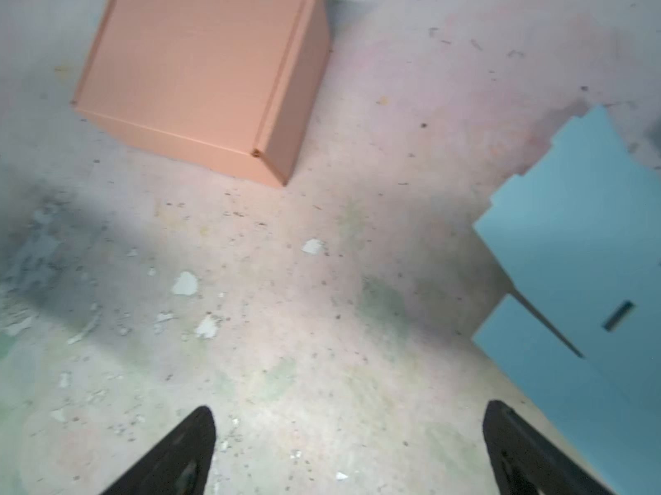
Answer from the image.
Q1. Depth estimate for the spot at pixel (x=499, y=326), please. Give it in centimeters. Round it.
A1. 14 cm from the camera.

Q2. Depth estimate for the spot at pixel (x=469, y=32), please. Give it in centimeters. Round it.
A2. 19 cm from the camera.

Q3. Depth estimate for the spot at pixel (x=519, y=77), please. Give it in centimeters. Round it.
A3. 18 cm from the camera.

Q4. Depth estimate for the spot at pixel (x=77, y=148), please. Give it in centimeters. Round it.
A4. 26 cm from the camera.

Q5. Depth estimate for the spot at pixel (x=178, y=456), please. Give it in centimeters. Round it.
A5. 7 cm from the camera.

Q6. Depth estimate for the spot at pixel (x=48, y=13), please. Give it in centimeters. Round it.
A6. 29 cm from the camera.

